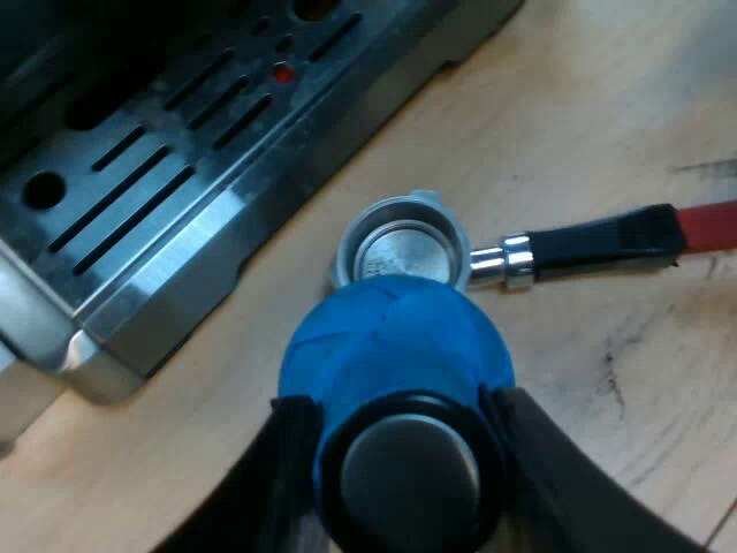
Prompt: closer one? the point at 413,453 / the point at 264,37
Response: the point at 413,453

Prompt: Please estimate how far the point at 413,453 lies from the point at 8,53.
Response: 31.3 cm

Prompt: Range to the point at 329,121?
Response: 32.2 cm

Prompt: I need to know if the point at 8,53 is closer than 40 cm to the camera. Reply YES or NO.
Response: YES

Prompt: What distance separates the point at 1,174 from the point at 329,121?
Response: 14.5 cm

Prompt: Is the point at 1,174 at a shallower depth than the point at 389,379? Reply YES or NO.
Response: NO

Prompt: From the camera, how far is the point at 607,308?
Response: 34.4 cm

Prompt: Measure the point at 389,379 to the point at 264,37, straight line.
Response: 27.4 cm

